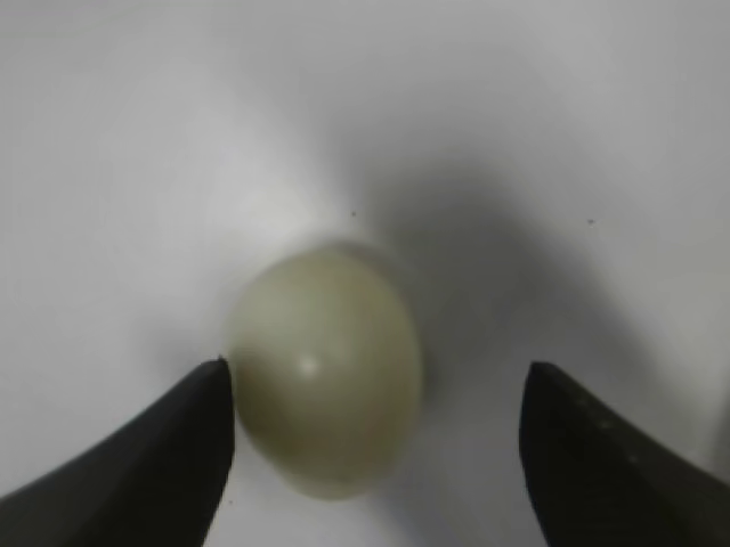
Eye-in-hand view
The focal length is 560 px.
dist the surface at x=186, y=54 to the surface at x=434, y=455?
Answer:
13.4 cm
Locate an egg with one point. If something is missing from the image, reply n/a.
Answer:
x=325, y=372
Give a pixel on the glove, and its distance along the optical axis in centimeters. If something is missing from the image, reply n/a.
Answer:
n/a
